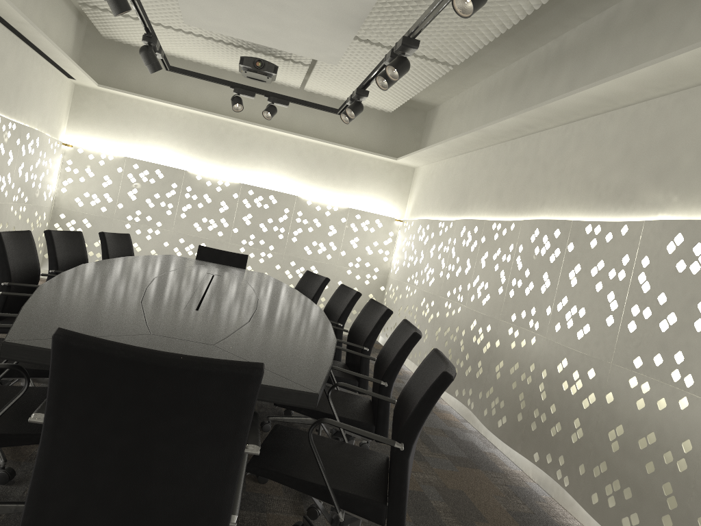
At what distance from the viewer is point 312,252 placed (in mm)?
6615

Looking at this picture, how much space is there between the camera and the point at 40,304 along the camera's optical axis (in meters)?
1.83

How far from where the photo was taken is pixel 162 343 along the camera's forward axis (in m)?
1.67

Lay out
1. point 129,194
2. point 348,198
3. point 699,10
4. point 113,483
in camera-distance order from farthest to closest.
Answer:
point 348,198, point 129,194, point 699,10, point 113,483

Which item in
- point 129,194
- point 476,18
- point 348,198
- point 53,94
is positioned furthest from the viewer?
point 348,198

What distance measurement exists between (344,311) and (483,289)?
109 cm

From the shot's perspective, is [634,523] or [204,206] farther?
[204,206]

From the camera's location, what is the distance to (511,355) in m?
3.65

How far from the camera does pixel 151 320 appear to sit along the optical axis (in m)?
1.95

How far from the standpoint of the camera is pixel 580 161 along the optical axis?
345 centimetres

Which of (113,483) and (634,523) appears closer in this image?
(113,483)

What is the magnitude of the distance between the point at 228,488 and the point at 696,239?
1.99 meters

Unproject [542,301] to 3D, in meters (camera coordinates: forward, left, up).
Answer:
(3.42, -1.08, -0.22)

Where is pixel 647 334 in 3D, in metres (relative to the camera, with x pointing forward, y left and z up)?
(2.54, -1.24, -0.30)

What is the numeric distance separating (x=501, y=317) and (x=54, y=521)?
3074 mm

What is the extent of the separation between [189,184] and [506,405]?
13.7ft

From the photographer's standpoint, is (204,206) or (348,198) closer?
(204,206)

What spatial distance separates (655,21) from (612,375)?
1.78m

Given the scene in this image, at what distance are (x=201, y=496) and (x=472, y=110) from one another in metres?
4.76

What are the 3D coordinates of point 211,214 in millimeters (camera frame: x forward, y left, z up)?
(6408, 1470, 509)

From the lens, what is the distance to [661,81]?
2.67 metres

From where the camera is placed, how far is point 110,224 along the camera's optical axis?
20.5 feet

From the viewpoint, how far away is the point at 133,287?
2.56 m
